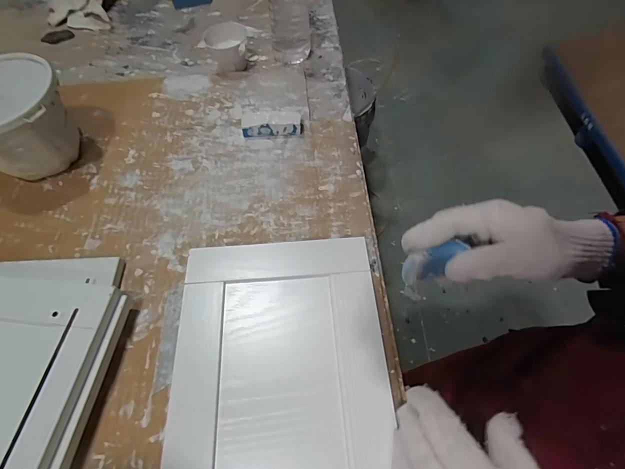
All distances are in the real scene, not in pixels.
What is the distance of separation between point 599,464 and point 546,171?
4.671ft

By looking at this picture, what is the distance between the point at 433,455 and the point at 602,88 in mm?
1940

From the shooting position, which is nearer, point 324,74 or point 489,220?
point 489,220

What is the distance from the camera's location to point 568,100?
61.55 inches

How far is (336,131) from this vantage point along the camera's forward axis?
1.508 feet

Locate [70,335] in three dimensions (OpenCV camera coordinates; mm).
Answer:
(-199, 83, 291)

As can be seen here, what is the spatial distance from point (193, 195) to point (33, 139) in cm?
17.2

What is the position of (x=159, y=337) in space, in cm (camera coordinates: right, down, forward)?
(-14.0, 9.4, 32.4)

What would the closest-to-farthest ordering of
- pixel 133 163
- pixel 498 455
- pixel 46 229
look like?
pixel 498 455
pixel 46 229
pixel 133 163

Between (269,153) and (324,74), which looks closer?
(269,153)

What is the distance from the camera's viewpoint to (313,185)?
1.350 ft

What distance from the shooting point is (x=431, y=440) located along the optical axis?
20.7 cm

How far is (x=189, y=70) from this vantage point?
1.778ft

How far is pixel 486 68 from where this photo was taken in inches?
65.83

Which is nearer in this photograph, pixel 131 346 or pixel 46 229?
pixel 131 346

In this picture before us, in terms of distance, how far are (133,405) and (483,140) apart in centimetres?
162.3

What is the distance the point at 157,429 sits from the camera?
28.4 cm

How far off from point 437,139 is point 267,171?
1.32 metres

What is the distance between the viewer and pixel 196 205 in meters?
0.40

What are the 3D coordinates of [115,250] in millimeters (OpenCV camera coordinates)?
(-208, 17, 374)

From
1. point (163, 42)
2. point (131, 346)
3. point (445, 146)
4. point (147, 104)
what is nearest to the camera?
point (131, 346)

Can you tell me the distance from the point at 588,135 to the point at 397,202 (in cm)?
86.3

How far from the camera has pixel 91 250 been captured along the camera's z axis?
373 mm
